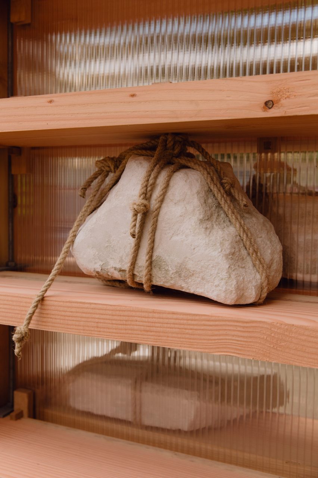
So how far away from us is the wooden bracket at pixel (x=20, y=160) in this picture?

About 92.6 centimeters

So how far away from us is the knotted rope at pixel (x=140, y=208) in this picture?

About 66.9 centimeters

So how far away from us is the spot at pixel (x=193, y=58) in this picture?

About 82.9 centimeters

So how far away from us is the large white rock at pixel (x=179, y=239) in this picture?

About 67.5 centimeters

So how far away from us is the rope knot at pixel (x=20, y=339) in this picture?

About 68.1 centimeters

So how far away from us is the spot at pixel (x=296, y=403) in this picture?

About 79.8 centimeters

